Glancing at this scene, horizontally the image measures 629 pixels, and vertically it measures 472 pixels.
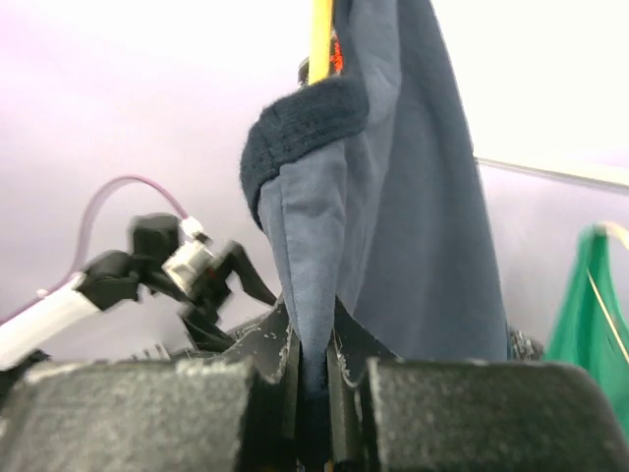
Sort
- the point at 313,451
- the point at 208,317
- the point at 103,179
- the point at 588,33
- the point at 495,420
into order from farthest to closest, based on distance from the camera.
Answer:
the point at 103,179
the point at 588,33
the point at 208,317
the point at 313,451
the point at 495,420

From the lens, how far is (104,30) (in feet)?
2.431

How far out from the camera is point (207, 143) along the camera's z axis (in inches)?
36.06

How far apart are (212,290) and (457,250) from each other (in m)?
0.437

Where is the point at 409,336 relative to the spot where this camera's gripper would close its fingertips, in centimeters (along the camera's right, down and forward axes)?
(4.8, 2.9, 4.5)

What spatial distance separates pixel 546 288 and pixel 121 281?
0.869m

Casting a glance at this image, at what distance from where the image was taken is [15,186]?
2.468ft

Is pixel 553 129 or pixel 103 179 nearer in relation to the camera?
pixel 553 129

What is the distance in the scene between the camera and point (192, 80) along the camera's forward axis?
0.849m

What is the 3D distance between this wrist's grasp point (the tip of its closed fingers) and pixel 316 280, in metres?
0.061

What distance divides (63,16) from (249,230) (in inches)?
23.65

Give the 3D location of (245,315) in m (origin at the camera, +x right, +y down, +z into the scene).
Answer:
(-0.210, 0.215, 1.105)

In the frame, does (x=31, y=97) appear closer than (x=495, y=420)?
No

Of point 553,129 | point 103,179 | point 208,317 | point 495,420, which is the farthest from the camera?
point 103,179

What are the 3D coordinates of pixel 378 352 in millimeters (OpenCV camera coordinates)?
(13, 24, 83)

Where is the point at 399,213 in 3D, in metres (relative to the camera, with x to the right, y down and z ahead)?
(0.038, -0.012, 0.181)

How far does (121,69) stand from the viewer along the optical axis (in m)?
0.776

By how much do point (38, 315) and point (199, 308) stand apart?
24.4 centimetres

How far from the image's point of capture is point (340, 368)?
0.224ft

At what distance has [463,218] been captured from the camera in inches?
7.56

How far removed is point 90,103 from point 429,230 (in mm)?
824

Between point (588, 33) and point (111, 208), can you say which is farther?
point (111, 208)

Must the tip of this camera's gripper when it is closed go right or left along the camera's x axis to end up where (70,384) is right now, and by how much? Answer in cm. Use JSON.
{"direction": "left", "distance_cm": 2.0}

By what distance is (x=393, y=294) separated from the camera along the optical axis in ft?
0.609

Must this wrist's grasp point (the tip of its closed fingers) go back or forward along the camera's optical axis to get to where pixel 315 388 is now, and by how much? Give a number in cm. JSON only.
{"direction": "back", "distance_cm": 6.4}

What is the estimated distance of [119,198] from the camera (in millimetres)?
857

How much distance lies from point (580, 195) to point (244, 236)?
0.791 m
